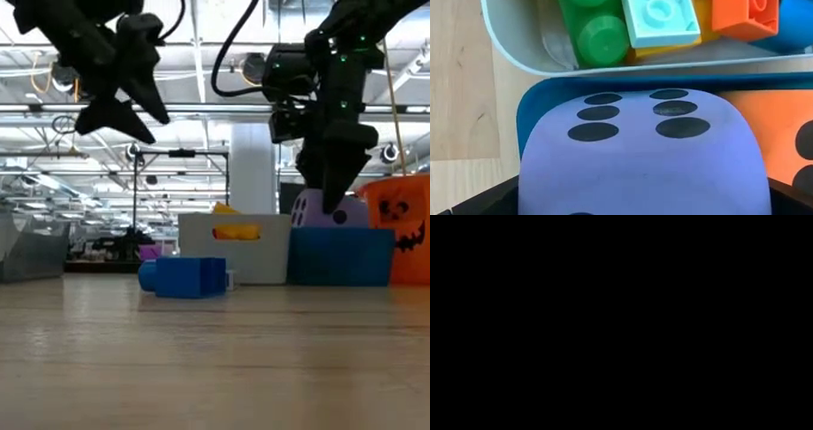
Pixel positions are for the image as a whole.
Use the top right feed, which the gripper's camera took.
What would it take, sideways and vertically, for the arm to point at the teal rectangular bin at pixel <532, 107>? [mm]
Left: 46 millimeters, then up: 21 millimeters.
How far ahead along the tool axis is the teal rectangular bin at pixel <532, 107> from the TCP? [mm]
Roughly 35 millimeters.
